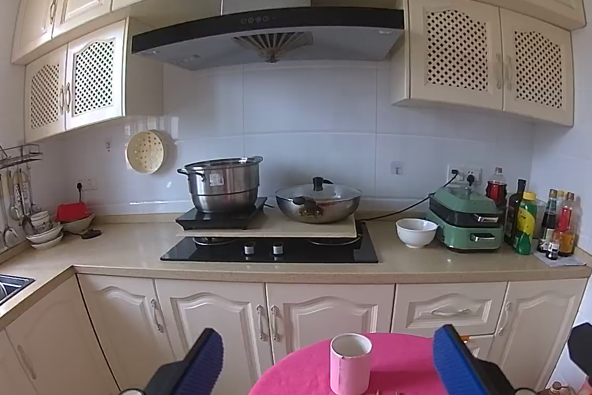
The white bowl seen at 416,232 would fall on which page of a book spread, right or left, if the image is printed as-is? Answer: right
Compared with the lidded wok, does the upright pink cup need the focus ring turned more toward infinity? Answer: no
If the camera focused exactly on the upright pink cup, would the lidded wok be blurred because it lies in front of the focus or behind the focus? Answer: behind the focus
